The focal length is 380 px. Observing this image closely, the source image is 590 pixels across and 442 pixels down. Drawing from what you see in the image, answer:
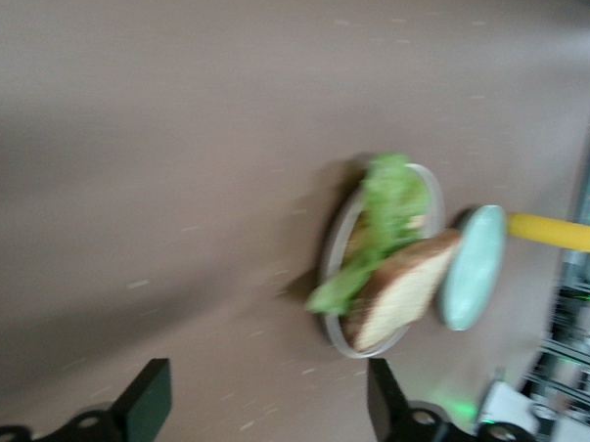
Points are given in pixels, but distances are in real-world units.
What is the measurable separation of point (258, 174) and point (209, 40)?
90 millimetres

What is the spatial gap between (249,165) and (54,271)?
0.13m

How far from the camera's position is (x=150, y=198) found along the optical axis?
21.7cm

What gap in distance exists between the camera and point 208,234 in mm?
251

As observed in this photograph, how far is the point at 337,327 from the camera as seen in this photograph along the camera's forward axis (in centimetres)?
34.6

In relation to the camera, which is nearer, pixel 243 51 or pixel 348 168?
pixel 243 51

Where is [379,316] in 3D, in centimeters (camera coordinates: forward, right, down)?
(31.7, 7.1, 8.0)

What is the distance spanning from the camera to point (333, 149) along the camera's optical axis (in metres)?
0.32

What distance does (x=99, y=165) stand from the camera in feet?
0.64

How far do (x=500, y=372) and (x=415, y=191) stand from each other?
88.0cm

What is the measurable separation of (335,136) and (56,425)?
27.4cm

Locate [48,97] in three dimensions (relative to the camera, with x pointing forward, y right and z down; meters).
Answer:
(0.173, -0.113, -0.057)

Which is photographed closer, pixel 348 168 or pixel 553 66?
pixel 348 168

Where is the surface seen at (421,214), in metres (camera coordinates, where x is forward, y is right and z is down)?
(0.381, 0.127, -0.006)

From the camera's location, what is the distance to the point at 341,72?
1.019 ft

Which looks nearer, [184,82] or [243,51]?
[184,82]

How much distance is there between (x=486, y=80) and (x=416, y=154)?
7.95 inches

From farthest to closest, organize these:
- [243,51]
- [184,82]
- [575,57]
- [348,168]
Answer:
[575,57]
[348,168]
[243,51]
[184,82]

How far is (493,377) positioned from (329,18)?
98.8 centimetres

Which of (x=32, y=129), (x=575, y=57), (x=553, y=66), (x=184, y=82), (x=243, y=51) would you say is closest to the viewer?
(x=32, y=129)

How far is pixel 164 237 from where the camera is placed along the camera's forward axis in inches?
8.99

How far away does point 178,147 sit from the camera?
0.731 feet

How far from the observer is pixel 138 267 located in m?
0.22
